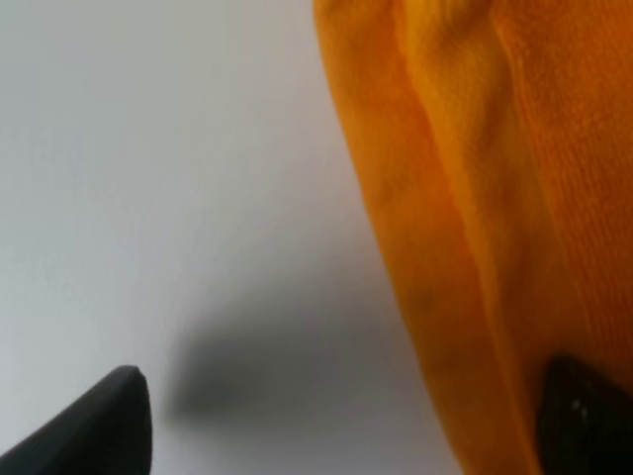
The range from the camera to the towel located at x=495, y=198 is 11.7 cm.
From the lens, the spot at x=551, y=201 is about 11.8 cm away.
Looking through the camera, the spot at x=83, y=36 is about 14.0 cm away.
